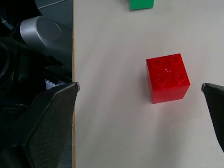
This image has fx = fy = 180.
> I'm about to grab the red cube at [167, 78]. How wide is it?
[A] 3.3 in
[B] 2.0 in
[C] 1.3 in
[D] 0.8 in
[C]
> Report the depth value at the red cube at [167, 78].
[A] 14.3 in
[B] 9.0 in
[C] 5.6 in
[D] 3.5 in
[C]
